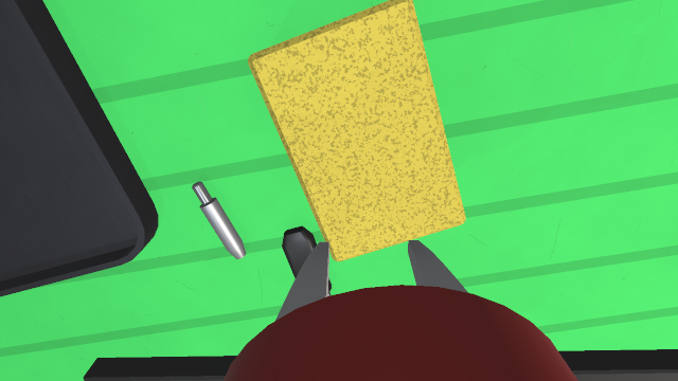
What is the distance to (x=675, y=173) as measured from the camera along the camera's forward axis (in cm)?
18.3

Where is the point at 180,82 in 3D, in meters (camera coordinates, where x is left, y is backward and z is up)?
(0.070, -0.163, 0.048)

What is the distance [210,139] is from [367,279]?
112mm

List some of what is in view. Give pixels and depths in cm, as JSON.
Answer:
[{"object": "plug", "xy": [219, 221], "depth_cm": 18.1}, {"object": "sponge", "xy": [363, 129], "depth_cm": 13.1}]

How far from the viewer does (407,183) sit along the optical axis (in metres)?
0.139

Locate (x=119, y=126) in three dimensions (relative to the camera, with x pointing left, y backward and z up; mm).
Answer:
(102, -170, 30)

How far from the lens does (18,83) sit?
0.159 m

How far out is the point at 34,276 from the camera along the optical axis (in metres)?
0.193

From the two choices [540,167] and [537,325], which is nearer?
[540,167]

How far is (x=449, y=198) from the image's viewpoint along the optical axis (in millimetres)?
142

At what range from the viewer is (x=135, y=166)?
178mm

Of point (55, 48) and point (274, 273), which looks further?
point (274, 273)

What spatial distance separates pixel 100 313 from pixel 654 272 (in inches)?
12.49

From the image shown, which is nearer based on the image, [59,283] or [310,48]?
[310,48]

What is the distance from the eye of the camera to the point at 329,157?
135 mm

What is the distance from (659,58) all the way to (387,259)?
154mm

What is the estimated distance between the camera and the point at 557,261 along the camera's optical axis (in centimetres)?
20.3

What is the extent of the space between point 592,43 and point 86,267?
258mm
